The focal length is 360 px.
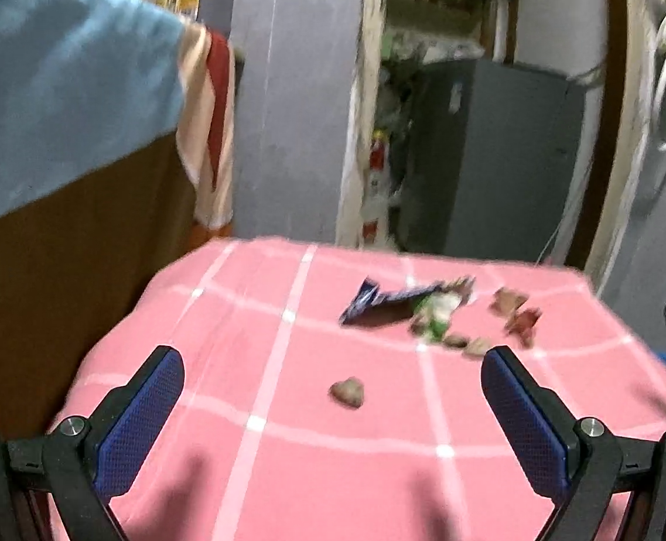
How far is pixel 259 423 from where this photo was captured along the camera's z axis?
17.9 cm

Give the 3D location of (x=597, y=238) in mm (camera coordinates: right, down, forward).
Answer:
(730, -75, 795)

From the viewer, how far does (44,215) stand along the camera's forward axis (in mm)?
146

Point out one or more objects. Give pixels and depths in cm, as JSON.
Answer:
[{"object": "crumpled green-white wrapper", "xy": [435, 315], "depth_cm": 27.6}, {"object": "dark blue wrapper", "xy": [382, 301], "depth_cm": 27.5}, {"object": "pink checked tablecloth", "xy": [303, 496], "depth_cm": 14.7}]

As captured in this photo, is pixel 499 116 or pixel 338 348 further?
pixel 499 116

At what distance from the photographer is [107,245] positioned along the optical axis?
0.227 meters

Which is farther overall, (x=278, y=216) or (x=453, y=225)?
(x=453, y=225)

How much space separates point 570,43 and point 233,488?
161.5 centimetres

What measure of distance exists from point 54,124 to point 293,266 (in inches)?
9.35

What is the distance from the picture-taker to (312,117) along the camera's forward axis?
615mm

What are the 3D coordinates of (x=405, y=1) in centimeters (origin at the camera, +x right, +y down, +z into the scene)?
(39.1, -141.9, 148.9)

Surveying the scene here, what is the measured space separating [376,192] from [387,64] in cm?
63.0

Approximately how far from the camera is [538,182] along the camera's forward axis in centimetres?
105.8

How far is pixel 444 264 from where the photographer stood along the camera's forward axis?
406 mm

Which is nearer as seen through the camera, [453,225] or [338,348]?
[338,348]

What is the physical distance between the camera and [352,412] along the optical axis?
19.9 cm

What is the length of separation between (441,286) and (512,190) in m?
0.956

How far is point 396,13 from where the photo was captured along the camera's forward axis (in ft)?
4.996
